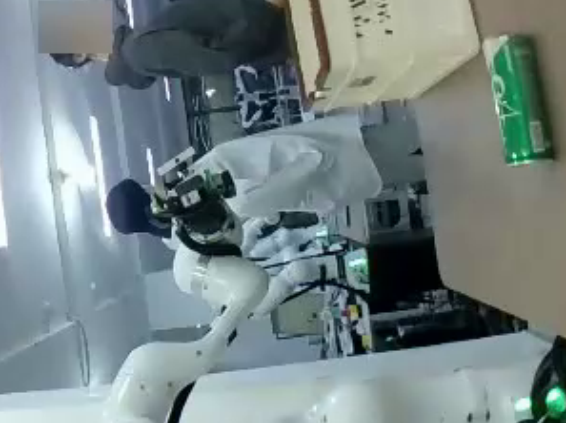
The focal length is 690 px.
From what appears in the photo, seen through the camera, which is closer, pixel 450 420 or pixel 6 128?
pixel 450 420

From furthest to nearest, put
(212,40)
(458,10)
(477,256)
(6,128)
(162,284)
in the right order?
(162,284)
(6,128)
(212,40)
(477,256)
(458,10)

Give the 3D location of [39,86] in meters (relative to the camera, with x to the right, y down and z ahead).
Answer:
(-1.382, -0.741, 3.732)

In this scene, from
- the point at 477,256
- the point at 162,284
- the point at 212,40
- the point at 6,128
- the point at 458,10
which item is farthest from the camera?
the point at 162,284

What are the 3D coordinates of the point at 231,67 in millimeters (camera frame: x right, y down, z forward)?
(-142, -420, 1967)

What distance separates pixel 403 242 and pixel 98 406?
1.59 meters

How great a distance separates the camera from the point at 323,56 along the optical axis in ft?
2.72

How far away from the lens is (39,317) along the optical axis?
330.1 cm

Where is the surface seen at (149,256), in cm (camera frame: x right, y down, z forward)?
(-103.9, 34.7, 527.9)

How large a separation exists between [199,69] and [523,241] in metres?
1.36

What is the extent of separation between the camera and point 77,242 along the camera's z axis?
3.93 metres

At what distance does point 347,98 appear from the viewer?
1.04 meters

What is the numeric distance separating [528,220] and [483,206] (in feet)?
0.56

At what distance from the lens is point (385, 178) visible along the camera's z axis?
7.018ft

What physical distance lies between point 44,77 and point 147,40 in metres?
2.16

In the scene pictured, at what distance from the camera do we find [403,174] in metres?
2.17

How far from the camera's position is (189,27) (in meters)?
1.88

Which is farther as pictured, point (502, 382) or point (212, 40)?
point (212, 40)

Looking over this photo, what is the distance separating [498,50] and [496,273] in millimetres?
342

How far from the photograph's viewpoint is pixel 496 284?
910 millimetres

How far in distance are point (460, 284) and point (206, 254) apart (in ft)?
1.47

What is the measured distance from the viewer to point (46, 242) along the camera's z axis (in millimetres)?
3523

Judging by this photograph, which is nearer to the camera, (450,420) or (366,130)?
(450,420)
